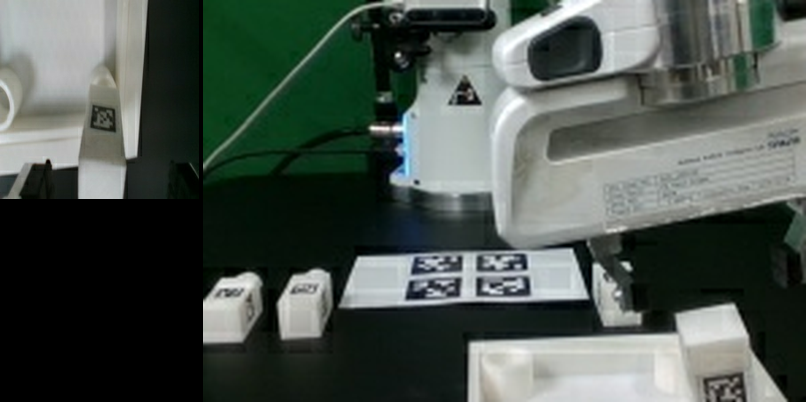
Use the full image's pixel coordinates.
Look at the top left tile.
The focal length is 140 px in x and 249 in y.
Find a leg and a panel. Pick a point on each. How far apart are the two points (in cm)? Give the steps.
Leg: at (102, 133), depth: about 10.4 cm
Panel: at (62, 53), depth: about 17.0 cm
Offset in the image plane: about 6.6 cm
Depth offset = 17.0 - 10.4 = 6.6 cm
Straight-line distance = sqrt(offset in the image plane^2 + depth offset^2) = sqrt(6.6^2 + 6.6^2) = 9.3 cm
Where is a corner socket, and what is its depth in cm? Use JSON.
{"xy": [7, 93], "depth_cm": 14.6}
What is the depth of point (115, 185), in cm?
9.3
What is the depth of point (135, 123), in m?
0.176
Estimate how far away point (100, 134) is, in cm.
10.3
